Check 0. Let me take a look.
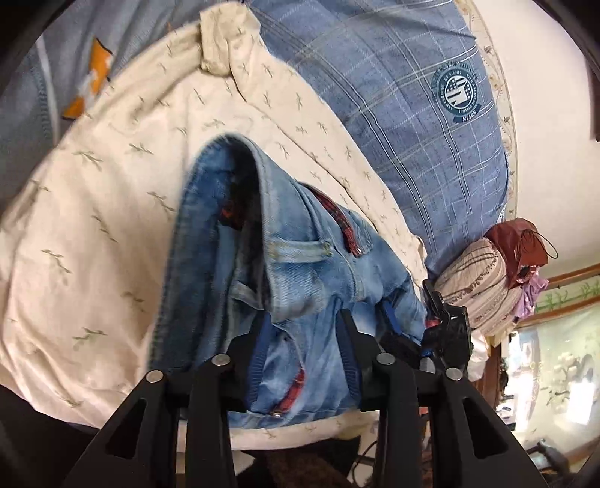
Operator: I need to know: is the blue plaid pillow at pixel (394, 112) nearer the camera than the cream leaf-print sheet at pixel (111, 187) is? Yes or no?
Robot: no
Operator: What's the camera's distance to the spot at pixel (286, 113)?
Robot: 11.3 inches
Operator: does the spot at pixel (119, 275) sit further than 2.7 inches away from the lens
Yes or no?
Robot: yes
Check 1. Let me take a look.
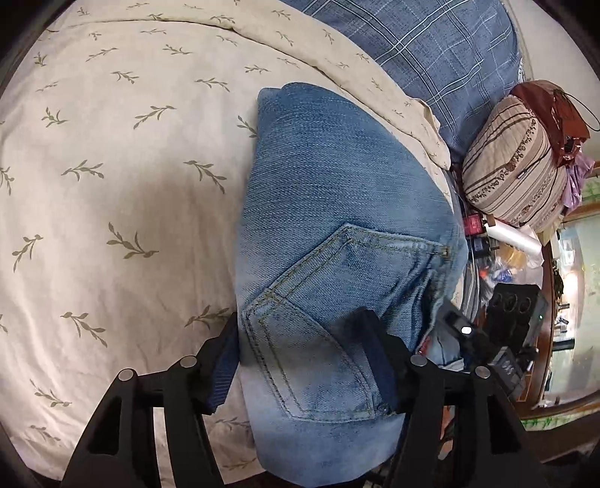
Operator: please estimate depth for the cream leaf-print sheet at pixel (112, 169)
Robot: 3.0 inches
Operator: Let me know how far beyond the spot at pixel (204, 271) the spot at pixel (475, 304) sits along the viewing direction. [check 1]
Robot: 16.8 inches
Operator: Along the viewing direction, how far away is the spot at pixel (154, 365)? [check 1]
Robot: 3.1 inches
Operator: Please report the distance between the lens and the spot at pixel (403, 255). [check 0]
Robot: 20.9 inches
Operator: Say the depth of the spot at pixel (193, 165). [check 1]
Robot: 4.1 inches
